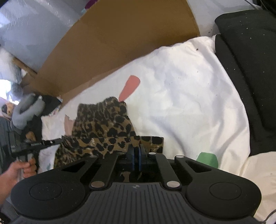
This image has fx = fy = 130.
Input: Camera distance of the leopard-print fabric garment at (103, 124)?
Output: Approx. 239 millimeters
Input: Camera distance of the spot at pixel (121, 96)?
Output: Approx. 284 millimeters
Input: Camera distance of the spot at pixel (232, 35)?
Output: Approx. 141 millimeters
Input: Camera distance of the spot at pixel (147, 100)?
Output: Approx. 239 millimeters
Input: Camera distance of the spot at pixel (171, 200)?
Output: Approx. 41 millimeters
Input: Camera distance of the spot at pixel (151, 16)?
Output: Approx. 195 millimeters
